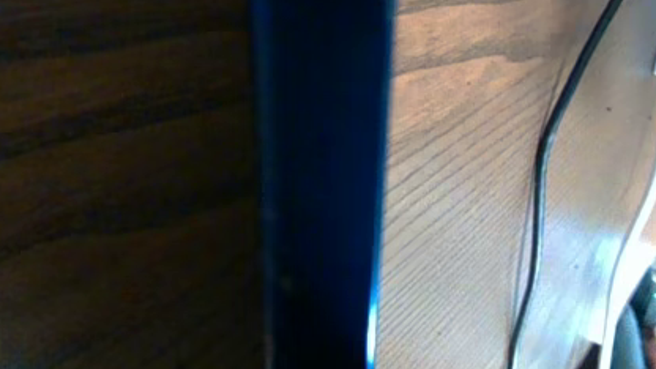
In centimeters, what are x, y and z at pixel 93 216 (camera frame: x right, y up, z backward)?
(-3.4, -0.5, -7.5)

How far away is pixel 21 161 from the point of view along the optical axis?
0.215ft

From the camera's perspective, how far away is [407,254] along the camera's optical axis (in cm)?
15.4

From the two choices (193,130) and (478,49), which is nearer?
(193,130)

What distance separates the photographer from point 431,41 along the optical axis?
0.132 meters

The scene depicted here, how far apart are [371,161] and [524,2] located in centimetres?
14.2

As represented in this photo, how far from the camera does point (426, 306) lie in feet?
0.582

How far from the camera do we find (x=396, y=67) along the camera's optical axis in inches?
4.86

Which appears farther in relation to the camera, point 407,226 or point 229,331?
point 407,226

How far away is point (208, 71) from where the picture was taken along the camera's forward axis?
8.3 cm

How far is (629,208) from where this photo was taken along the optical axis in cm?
45.3

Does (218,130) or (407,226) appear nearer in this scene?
(218,130)

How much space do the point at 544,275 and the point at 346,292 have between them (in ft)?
0.888

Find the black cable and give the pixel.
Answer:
(541, 167)

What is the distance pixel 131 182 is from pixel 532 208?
202 millimetres

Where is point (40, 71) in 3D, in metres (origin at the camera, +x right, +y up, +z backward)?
(-0.036, 0.014, -0.065)

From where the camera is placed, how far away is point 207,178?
8.9 cm

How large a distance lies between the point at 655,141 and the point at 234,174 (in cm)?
45.5
